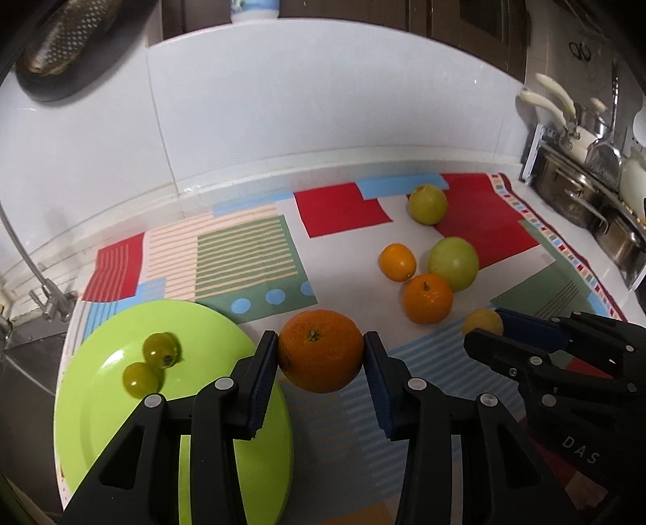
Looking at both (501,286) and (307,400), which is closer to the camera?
(307,400)

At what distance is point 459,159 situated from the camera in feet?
1.175

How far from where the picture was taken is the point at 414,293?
177 mm

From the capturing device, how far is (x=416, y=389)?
7.4 cm

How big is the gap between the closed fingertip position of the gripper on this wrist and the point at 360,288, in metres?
0.097

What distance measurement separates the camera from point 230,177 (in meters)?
0.286

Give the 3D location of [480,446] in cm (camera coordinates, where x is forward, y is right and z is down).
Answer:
(4.8, 4.7, 5.0)

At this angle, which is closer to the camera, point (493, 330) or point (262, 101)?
point (493, 330)

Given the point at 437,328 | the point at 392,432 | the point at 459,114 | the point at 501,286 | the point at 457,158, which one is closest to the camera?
the point at 392,432

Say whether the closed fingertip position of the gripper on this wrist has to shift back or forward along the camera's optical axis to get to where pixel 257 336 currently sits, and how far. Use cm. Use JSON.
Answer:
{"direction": "forward", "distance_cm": 5.4}

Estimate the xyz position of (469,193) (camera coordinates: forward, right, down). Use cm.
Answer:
(33.4, 24.3, -13.1)

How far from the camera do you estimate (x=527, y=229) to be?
287 mm

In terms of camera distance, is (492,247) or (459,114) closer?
(492,247)

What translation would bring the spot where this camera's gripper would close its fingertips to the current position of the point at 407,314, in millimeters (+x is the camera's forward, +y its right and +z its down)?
(55, 69, -3)

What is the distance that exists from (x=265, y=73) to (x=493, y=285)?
0.343 metres

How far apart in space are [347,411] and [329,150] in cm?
30.6

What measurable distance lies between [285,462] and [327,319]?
0.086 metres

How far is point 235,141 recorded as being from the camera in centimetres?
25.9

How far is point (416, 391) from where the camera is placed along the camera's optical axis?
0.240 ft

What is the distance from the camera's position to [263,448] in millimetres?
115

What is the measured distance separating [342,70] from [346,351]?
310 mm

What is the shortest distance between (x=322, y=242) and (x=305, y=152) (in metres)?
0.135

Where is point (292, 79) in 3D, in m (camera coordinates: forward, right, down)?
(0.222, -0.033, -0.227)

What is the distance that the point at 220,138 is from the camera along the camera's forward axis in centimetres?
24.8

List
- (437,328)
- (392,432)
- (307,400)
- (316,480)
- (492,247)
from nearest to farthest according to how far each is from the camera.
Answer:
1. (392,432)
2. (316,480)
3. (307,400)
4. (437,328)
5. (492,247)

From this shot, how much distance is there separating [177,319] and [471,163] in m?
0.505

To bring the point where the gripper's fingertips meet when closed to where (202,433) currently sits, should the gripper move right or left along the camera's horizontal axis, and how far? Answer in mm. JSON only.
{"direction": "left", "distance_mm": 32}
